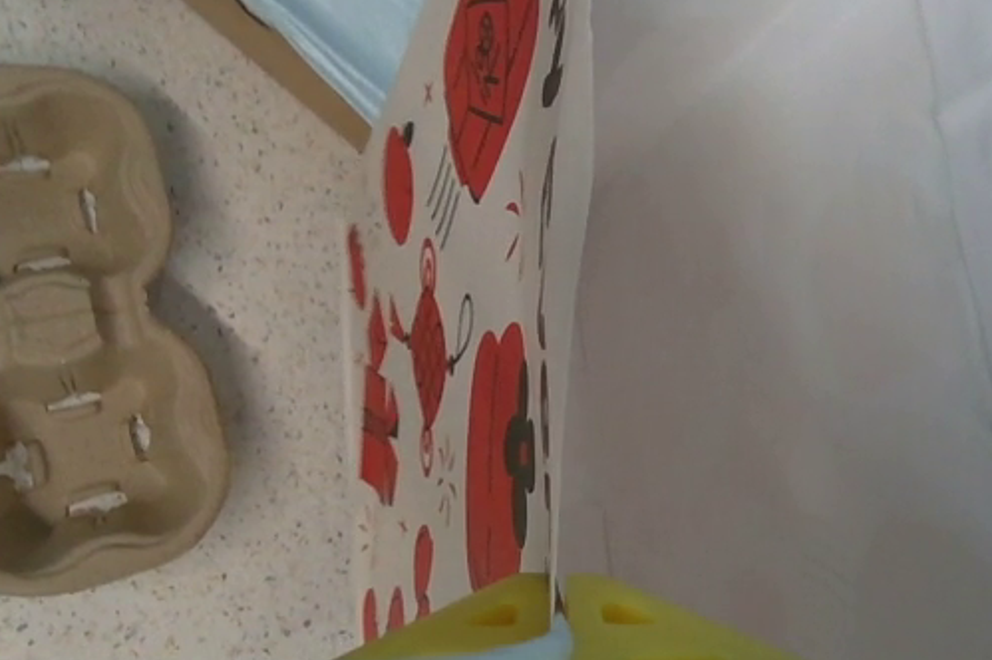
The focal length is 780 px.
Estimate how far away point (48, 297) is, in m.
0.309
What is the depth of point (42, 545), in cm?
31.6
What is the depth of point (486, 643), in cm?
7.4
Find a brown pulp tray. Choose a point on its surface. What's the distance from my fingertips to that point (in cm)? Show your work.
Where the fingertips would meet: at (561, 615), depth ~ 9.3 cm
Brown pulp tray: at (72, 458), depth ~ 33.9 cm
Forward = object depth - fingertip depth = 33.9 - 9.3 = 24.6 cm
Right of the fingertips ~ -21.1 cm
Down from the fingertips ~ 2.4 cm
Straight-line distance = sqrt(forward**2 + right**2 + down**2) = sqrt(24.6**2 + (-21.1)**2 + 2.4**2) = 32.5 cm
